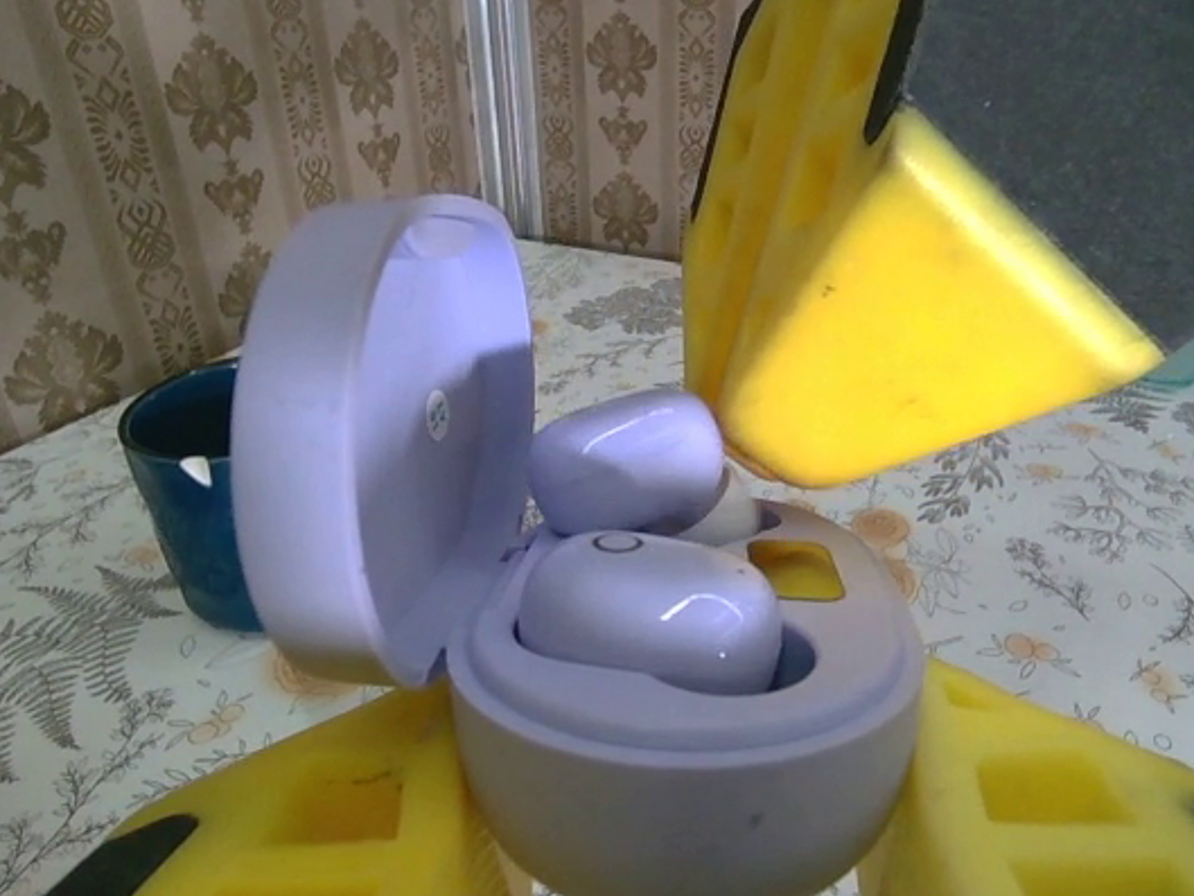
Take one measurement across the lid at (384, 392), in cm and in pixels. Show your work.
Physical span ≈ 3.5 cm
Endpoints: (363, 679), (399, 202)
Span in pixels = √((399 − 363)² + (679 − 202)²) = 478 px
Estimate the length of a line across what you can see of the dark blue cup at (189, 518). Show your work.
Physical span ≈ 9.4 cm
Endpoints: (176, 378), (198, 614)
Span in pixels = √((198 − 176)² + (614 − 378)²) = 237 px
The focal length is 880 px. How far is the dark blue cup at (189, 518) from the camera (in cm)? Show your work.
Depth = focal length × physical span ÷ span in pixels = 880 × 9.4 ÷ 237 = 34.9 cm
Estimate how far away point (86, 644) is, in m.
0.341
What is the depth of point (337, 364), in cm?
5.4
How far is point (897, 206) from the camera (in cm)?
7.3
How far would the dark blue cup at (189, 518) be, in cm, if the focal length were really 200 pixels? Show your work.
Depth = focal length × physical span ÷ span in pixels = 200 × 9.4 ÷ 237 = 7.9 cm
